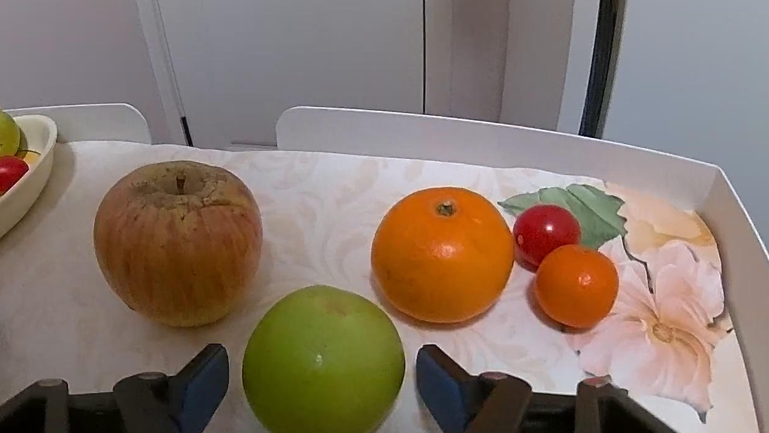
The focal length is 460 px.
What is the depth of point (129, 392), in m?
0.09
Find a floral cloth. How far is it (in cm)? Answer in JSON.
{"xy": [683, 333], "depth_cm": 16.2}
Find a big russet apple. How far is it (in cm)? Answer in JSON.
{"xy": [178, 241], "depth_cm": 15.9}
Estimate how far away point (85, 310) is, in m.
0.21
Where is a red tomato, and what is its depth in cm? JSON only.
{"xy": [543, 231], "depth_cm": 19.2}
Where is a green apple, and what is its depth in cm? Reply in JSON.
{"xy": [323, 368], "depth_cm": 11.4}
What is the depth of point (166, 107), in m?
1.42
